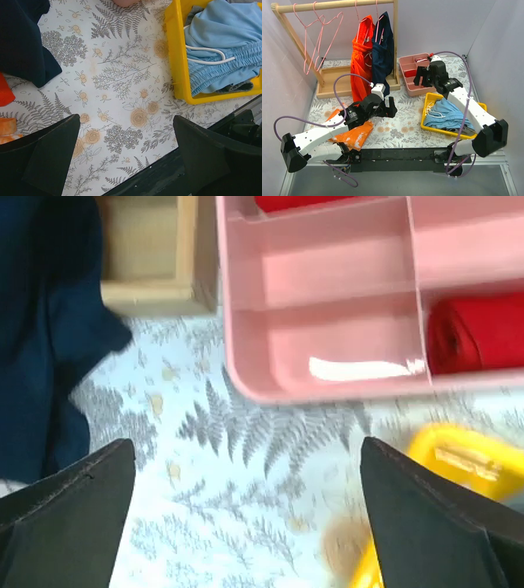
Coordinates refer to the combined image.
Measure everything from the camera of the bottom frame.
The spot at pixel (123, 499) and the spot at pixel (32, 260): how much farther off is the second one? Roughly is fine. 0.20 m
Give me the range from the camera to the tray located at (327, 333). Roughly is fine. 0.35 m
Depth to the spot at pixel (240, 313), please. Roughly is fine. 0.30 m
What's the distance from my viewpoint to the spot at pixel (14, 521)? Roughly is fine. 0.08 m
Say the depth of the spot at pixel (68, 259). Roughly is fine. 0.36 m
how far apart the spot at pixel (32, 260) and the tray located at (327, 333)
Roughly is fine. 0.23 m
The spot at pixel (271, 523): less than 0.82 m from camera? yes
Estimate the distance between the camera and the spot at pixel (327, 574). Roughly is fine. 0.35 m
